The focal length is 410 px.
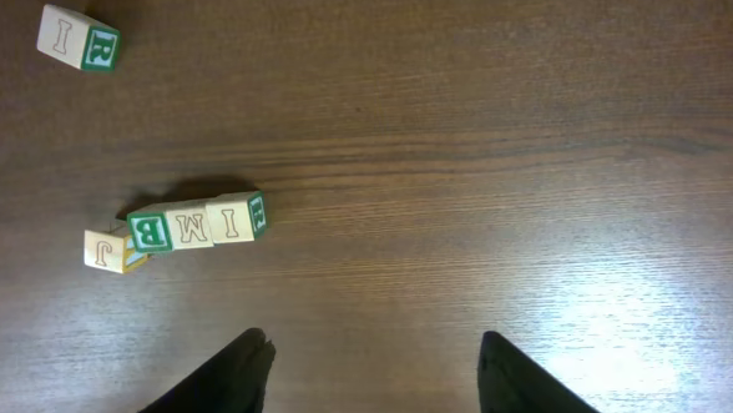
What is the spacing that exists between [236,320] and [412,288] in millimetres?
146

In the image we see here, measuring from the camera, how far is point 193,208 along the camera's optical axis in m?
0.280

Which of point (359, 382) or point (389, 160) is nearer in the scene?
point (389, 160)

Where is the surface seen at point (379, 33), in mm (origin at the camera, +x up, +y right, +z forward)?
(116, 9, 268)

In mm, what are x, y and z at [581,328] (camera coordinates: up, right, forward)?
(-93, 164, 305)

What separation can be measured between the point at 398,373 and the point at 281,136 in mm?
210

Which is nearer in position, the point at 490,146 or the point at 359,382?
the point at 490,146

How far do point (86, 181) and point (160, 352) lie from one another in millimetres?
154

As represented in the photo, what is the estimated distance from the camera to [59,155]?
1.026 feet

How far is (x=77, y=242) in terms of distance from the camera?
0.330 m

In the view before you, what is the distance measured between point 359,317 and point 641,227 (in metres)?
0.216

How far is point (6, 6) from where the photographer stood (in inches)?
11.36

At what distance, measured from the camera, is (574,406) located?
0.061 metres

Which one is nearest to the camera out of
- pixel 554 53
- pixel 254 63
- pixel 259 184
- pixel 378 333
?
pixel 554 53

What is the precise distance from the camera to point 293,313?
326mm

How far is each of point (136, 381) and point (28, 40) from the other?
0.286 m

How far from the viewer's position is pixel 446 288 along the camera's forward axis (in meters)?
0.308

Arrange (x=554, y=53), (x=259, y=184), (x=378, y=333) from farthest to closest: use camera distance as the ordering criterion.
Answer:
(x=378, y=333), (x=259, y=184), (x=554, y=53)

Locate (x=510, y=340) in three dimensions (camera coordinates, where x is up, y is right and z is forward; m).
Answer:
(-0.104, 0.112, 0.314)

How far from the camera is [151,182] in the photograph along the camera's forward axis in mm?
311

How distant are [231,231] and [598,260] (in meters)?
0.264

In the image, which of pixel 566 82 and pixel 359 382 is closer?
pixel 566 82

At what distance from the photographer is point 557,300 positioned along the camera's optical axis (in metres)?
0.302
